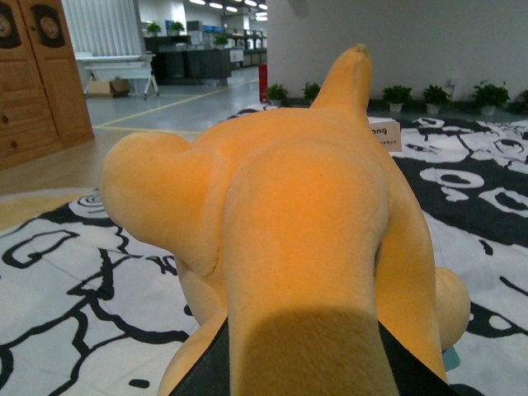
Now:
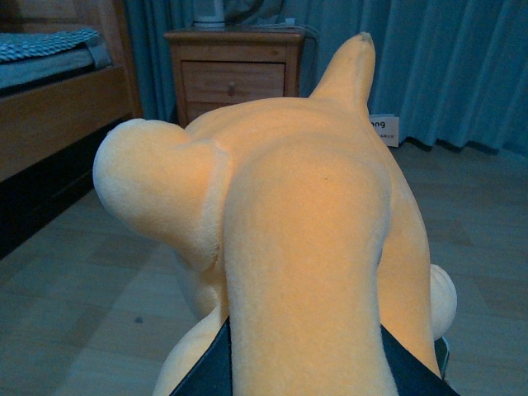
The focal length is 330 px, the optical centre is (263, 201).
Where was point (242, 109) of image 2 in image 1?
moved
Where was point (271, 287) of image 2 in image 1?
moved
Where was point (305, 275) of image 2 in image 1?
moved
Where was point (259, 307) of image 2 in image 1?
moved
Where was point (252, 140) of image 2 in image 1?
moved
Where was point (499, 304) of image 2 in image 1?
out of view
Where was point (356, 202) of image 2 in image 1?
moved
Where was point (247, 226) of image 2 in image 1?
moved
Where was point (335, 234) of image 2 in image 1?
moved
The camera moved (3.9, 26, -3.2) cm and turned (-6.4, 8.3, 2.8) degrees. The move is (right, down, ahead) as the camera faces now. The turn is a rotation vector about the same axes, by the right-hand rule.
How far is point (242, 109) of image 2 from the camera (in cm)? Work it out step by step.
In image 1: it moved, so can't triangulate
Estimated depth ≈ 13.5 cm
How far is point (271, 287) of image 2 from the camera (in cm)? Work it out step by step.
In image 1: it moved, so can't triangulate
Estimated depth ≈ 6.4 cm
